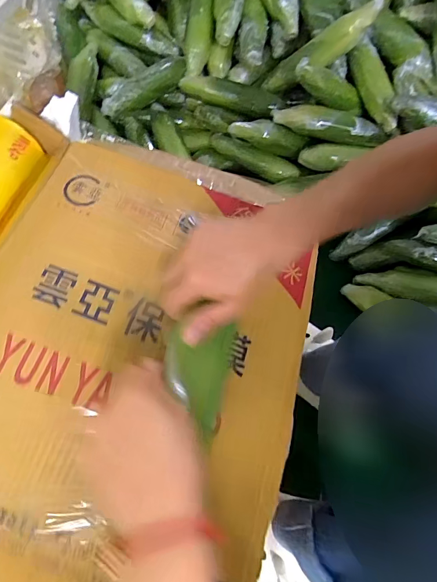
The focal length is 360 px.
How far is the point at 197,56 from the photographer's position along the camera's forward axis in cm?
67.8

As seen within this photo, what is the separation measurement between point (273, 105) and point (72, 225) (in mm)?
515

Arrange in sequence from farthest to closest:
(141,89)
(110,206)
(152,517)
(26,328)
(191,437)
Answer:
(141,89), (110,206), (26,328), (191,437), (152,517)

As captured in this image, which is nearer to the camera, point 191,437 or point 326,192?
point 191,437

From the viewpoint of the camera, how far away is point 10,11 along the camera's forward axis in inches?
11.66

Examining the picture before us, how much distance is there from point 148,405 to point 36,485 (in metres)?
0.14

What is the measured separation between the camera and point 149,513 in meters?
0.20

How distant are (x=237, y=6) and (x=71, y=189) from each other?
0.55 metres

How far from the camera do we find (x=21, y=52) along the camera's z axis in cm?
36.9

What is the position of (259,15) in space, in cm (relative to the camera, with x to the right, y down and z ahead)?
(7.9, -53.6, 67.1)

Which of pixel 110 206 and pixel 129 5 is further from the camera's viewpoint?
pixel 129 5

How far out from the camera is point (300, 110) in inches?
26.62

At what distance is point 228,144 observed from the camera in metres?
0.73

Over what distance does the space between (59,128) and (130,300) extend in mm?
240

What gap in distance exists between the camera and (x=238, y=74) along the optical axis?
0.75m

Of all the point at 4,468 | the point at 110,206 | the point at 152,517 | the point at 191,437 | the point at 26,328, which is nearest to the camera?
the point at 152,517

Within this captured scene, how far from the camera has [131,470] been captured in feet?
0.71

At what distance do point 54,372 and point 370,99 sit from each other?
0.74 meters

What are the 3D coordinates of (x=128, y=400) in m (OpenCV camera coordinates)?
(-0.061, 0.071, 0.244)

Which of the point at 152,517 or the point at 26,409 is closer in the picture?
the point at 152,517

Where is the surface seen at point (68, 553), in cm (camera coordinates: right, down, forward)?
(-11.6, 19.9, 28.6)

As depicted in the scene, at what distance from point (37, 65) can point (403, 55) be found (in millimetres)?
634

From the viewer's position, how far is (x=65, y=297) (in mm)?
352
